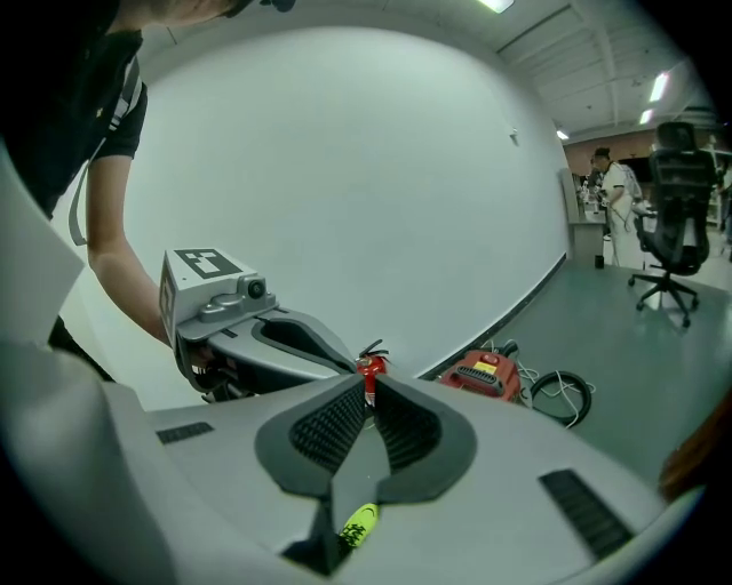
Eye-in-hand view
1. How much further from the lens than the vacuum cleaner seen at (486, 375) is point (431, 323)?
46 cm
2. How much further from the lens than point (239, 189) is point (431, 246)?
26 cm
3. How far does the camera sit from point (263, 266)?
57 cm
